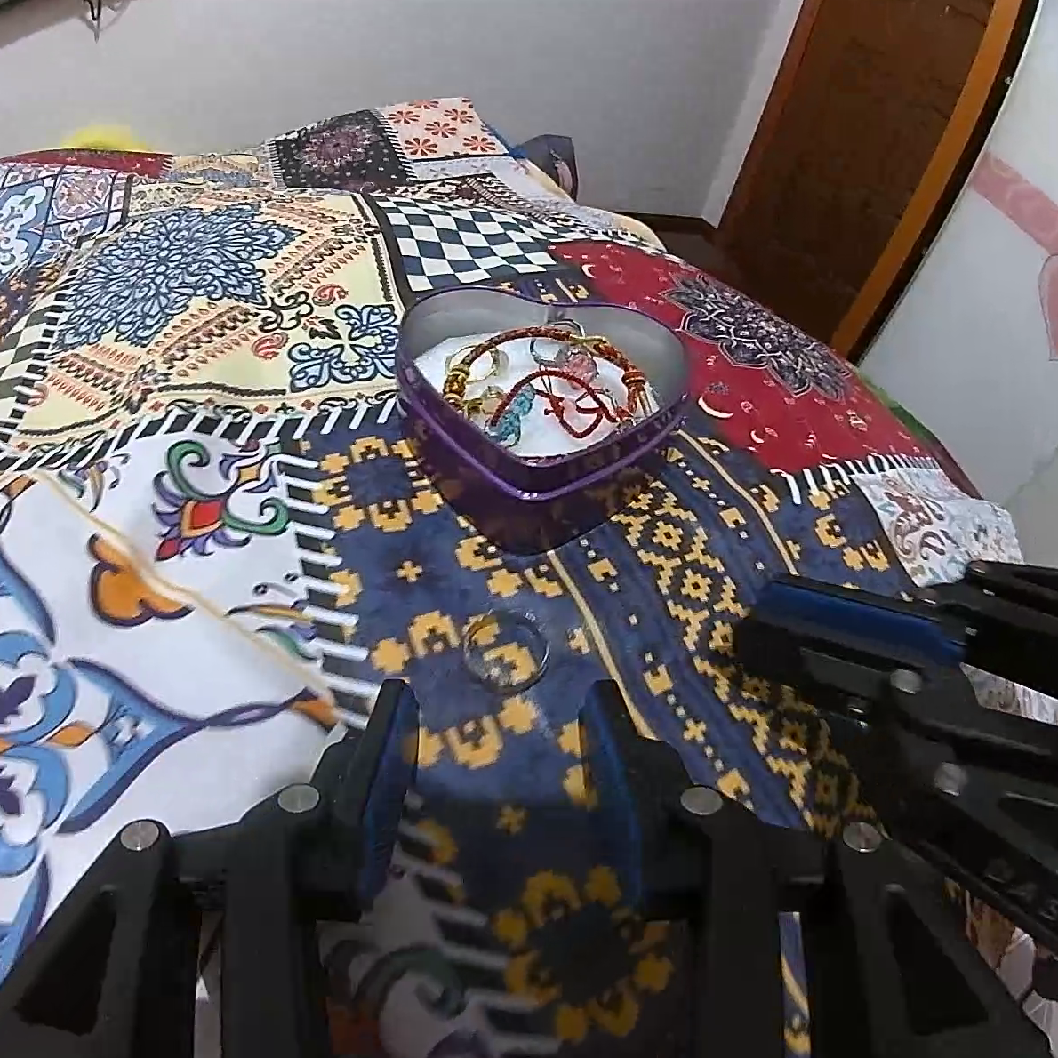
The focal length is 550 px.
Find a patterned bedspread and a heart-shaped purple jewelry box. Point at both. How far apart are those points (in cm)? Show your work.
Patterned bedspread: at (148, 538), depth ≈ 13.0 cm
Heart-shaped purple jewelry box: at (528, 506), depth ≈ 14.2 cm
Offset in the image plane ≈ 10.7 cm
Depth offset = 14.2 − 13.0 = 1.2 cm
Straight-line distance = √(offset in the image plane² + depth offset²) = √(10.7² + 1.2²) = 10.8 cm
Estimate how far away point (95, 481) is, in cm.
13.5
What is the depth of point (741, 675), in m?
0.14
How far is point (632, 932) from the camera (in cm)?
9.8
